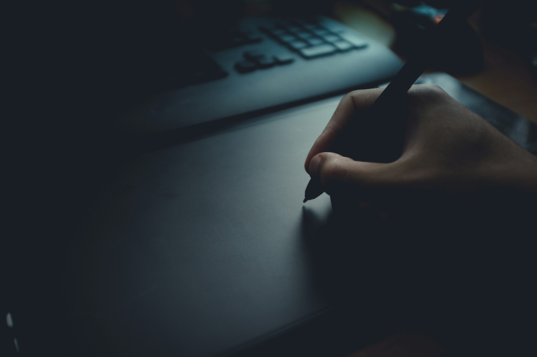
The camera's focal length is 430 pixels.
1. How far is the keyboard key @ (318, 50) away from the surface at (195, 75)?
approximately 12.8 cm
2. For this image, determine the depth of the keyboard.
approximately 39.5 cm
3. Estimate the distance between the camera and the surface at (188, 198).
approximately 27.9 cm
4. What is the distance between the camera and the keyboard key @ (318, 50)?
approximately 42.5 cm
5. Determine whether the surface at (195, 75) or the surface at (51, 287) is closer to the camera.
the surface at (51, 287)
